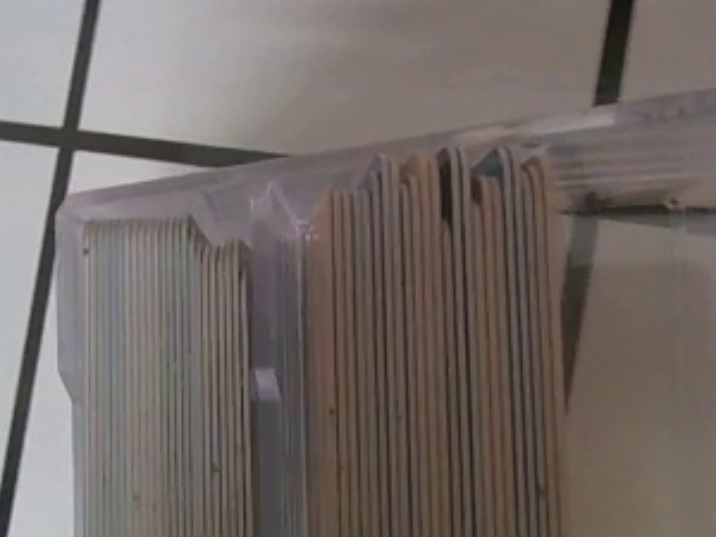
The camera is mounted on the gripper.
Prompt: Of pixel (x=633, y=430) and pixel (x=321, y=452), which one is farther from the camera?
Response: pixel (x=633, y=430)

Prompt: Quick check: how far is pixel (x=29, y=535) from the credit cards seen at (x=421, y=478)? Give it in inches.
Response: 4.8

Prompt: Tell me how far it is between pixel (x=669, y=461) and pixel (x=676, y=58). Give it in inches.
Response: 2.4

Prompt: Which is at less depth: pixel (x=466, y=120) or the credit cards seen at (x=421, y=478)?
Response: credit cards seen at (x=421, y=478)

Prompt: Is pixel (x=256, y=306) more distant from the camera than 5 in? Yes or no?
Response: no

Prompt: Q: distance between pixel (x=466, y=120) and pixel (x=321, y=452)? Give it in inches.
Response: 3.2

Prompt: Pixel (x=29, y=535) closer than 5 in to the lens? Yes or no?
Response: no

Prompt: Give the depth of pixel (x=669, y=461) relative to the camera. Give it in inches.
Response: 5.5

